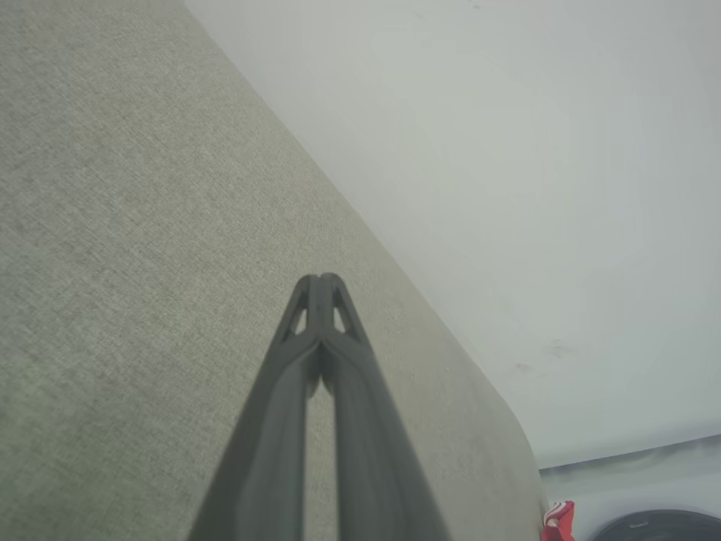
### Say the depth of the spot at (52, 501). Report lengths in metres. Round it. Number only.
0.12

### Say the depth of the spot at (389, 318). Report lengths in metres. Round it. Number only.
0.37

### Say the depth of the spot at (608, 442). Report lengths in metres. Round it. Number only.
1.07

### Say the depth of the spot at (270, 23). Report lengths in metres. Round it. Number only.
0.53

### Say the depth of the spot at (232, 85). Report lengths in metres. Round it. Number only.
0.33

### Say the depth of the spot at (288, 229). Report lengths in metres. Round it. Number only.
0.29

